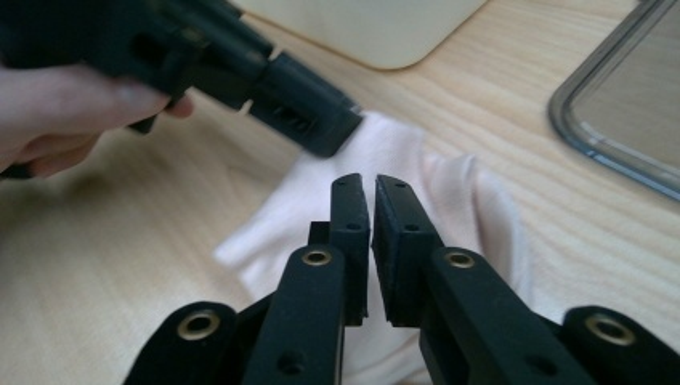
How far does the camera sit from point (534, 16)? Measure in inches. Point (534, 16) sits about 8.3 inches away.
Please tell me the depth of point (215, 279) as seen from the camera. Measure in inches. Point (215, 279) sits about 5.7 inches away.
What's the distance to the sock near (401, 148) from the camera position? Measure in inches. I'd estimate 5.0 inches.
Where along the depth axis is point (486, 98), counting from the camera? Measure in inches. I'd estimate 7.1 inches.
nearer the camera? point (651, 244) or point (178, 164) point (651, 244)
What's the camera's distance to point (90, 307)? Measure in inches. Approximately 5.8 inches.
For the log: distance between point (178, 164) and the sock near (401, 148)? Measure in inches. Roughly 4.8 inches.
